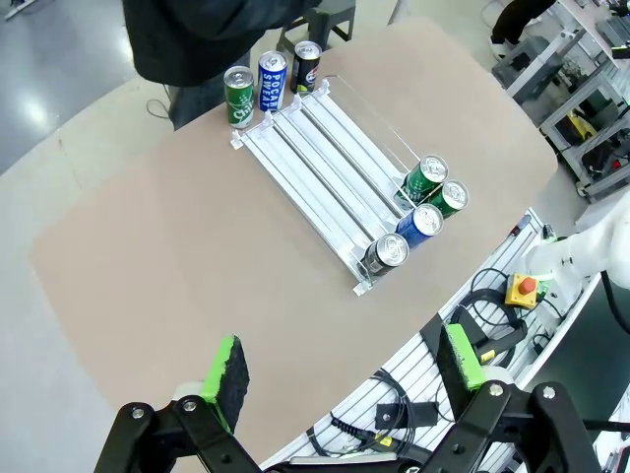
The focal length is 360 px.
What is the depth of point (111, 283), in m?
0.57
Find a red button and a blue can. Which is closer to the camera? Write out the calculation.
Red button: pixel (528, 286), depth ≈ 75.0 cm
Blue can: pixel (423, 224), depth ≈ 53.2 cm
Comparison: 53.2 < 75.0
Closer to the camera: blue can
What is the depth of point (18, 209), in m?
1.36
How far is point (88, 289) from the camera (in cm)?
55.6
